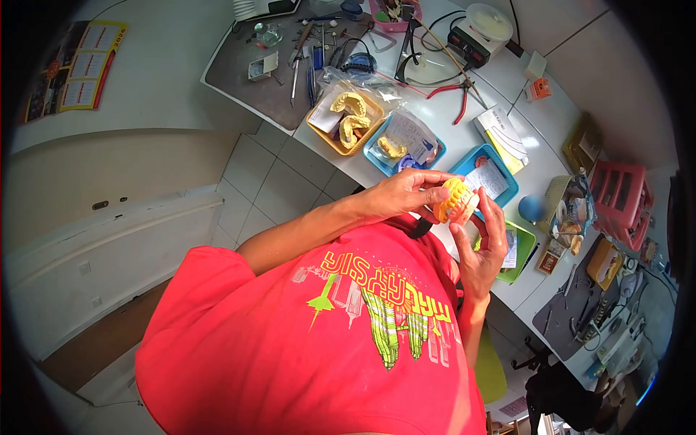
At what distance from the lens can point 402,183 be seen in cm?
28.0

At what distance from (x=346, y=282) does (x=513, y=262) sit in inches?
16.95

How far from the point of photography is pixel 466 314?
291 mm

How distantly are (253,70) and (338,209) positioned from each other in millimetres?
515

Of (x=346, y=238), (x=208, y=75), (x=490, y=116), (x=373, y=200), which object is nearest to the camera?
(x=373, y=200)

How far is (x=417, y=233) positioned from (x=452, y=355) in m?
0.212

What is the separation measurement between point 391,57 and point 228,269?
54.1cm

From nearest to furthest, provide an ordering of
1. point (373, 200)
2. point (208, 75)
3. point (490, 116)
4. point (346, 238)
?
point (373, 200), point (346, 238), point (490, 116), point (208, 75)

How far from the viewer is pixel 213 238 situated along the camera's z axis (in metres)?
1.779

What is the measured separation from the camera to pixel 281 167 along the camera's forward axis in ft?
4.692

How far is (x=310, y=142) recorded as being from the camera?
530 mm

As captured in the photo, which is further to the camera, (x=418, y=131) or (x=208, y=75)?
(x=208, y=75)

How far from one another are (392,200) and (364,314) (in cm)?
14.2

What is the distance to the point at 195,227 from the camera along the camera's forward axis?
59.52 inches

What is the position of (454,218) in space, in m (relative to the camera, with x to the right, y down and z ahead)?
(0.145, -0.010, 0.271)

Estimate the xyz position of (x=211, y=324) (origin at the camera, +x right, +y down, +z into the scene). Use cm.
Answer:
(-12.1, 8.9, 16.2)

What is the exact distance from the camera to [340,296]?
21.1cm

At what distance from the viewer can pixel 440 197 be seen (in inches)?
10.28

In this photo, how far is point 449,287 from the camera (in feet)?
1.097

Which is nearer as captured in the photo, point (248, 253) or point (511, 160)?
point (248, 253)

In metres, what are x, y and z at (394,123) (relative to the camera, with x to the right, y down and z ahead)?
(0.099, -0.207, 0.406)

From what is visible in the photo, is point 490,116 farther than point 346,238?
Yes

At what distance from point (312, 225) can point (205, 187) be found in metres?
1.932
